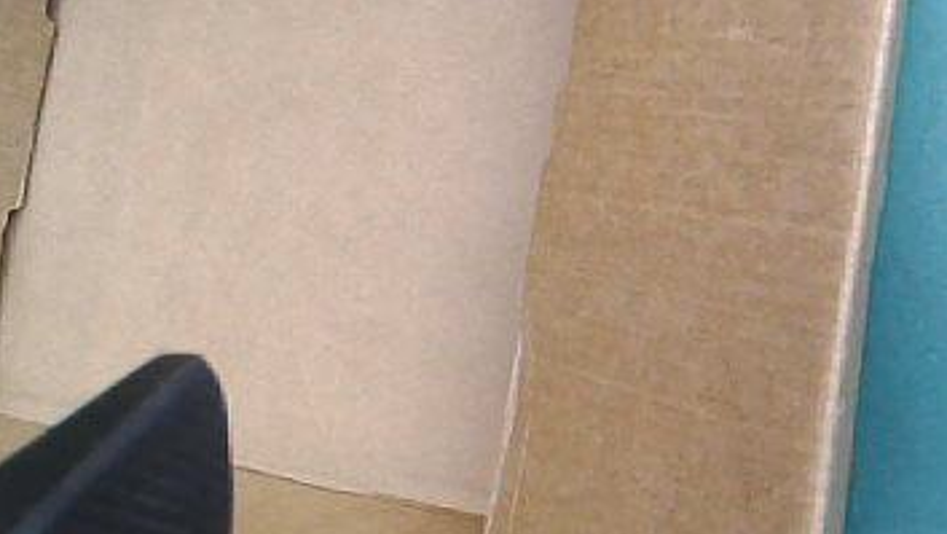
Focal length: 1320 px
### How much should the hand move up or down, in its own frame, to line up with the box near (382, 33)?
down: 4.2 centimeters

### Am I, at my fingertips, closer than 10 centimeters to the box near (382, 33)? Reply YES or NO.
NO

